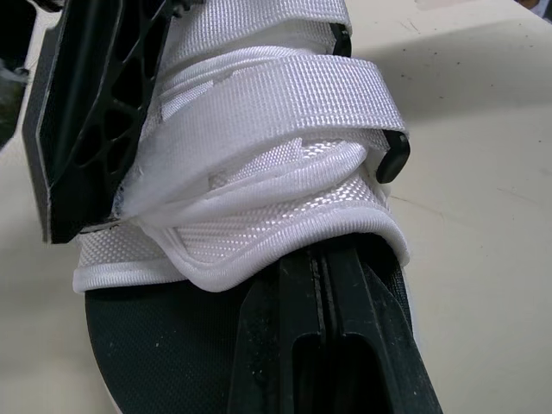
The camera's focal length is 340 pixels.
how far between the surface at (25, 378) and the surface at (404, 142)
(Unit: cm)

13.6

Depth of the surface at (226, 247) from the viewer (cm)?

7.2

Let me know the depth of the surface at (191, 227). (Unit: cm)

7.8

Could you estimate how far the surface at (25, 378) is from the camera (cm)?

10.9

Estimate how far from the lens the surface at (519, 207) is. (Unit: cm)

12.0

Find the depth of the surface at (404, 142). (Unit: cm)

8.1

Give me the range from the camera to the surface at (467, 123). (Unit: cm)

15.3

camera to the surface at (478, 388) distance pls
(Unit: cm)

8.6

